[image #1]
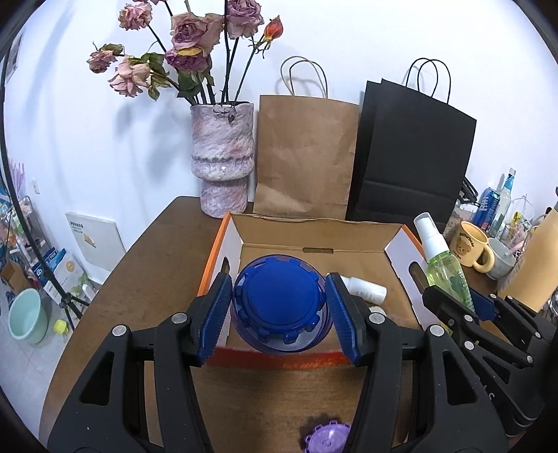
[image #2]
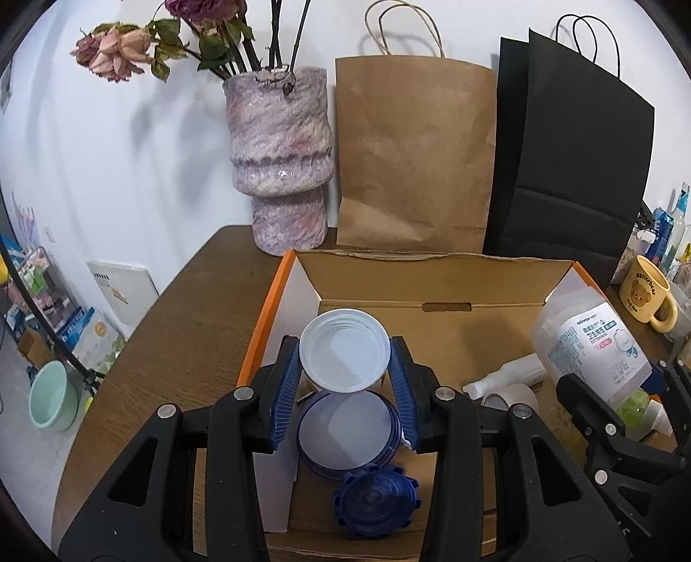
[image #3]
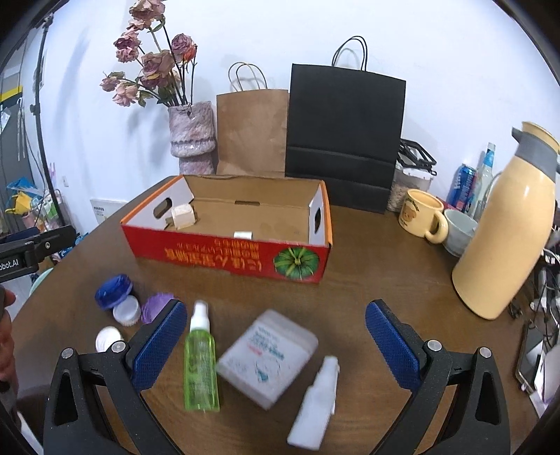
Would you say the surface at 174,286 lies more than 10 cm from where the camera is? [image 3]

yes

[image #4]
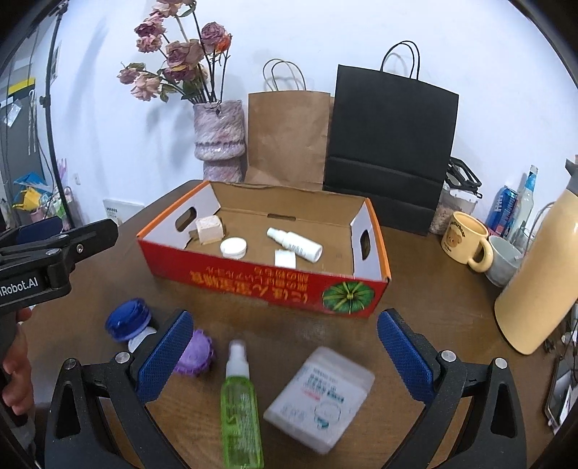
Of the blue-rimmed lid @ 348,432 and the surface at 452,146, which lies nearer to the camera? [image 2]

the blue-rimmed lid @ 348,432

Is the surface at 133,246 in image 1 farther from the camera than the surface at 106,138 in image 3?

no

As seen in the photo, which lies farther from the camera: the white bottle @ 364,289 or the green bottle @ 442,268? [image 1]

the white bottle

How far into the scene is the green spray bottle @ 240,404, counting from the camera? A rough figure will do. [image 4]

15 cm

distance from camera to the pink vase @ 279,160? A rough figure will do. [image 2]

26 cm

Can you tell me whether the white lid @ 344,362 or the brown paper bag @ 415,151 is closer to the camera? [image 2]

the white lid

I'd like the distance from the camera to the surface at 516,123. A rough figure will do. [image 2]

22 cm

